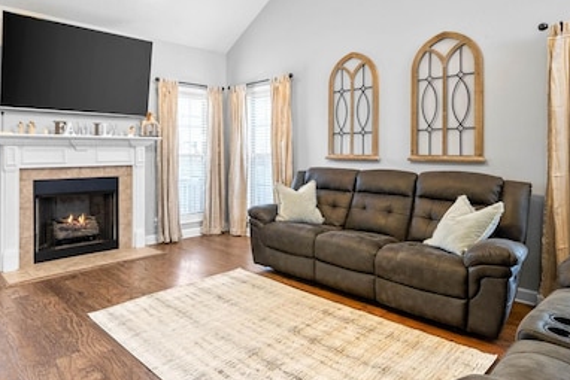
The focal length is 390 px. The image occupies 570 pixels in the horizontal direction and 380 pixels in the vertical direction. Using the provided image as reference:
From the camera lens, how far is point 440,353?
2629 millimetres

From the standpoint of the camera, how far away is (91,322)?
2721mm

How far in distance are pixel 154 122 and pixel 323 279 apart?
2.84 meters

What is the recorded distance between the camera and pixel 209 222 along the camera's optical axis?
5591 mm

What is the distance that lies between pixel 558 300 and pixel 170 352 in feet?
6.81

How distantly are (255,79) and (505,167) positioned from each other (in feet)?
10.3

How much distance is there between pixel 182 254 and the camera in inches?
180

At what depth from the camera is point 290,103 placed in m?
4.93

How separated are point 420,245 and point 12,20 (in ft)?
13.8

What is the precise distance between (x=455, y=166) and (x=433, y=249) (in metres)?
1.07

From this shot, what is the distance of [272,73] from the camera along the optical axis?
5162 mm

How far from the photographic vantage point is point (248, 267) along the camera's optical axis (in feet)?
13.7

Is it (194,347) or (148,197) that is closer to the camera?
(194,347)

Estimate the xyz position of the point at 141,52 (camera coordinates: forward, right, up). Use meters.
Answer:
(4.42, -1.80, 1.70)

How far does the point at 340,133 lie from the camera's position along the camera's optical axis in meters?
4.61

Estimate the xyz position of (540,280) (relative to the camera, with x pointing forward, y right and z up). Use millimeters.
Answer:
(3474, 1920, -671)

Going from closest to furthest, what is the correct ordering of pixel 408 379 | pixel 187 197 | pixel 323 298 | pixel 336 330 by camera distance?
pixel 408 379 < pixel 336 330 < pixel 323 298 < pixel 187 197

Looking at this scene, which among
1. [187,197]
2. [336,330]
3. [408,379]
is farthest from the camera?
[187,197]

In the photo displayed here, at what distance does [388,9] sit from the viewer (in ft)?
13.4

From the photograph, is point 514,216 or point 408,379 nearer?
point 408,379

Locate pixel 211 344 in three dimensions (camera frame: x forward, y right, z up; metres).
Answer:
(2.53, -0.50, -0.97)

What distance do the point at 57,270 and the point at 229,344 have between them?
90.9 inches

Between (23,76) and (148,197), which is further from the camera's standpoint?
(148,197)
